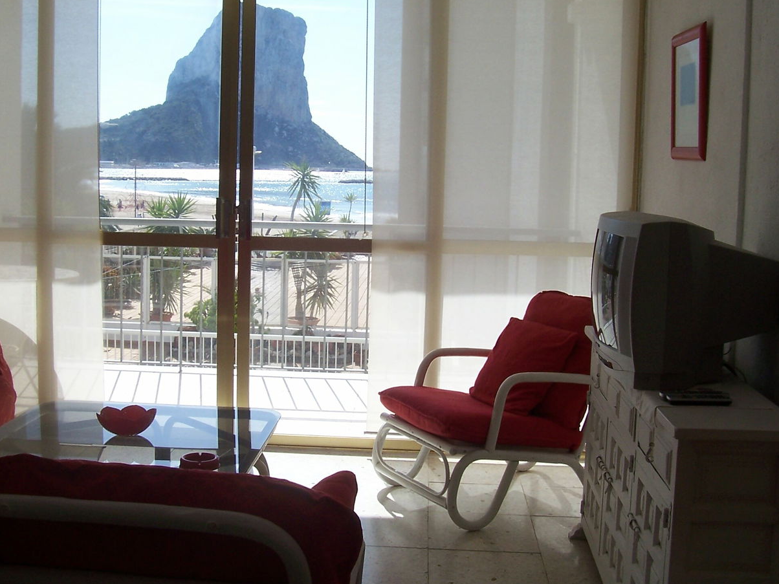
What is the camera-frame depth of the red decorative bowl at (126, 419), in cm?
329.4
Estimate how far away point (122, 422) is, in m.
3.252
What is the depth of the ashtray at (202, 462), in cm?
296.0
